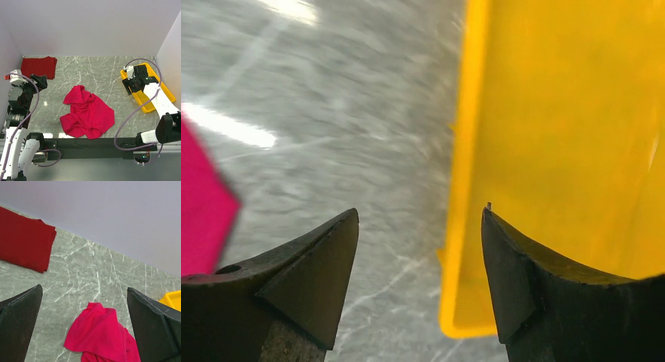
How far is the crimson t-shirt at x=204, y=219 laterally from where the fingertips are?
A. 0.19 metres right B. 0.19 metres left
B. 0.19 metres left
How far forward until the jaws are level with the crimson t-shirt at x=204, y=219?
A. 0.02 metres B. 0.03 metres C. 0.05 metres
C. 0.05 metres
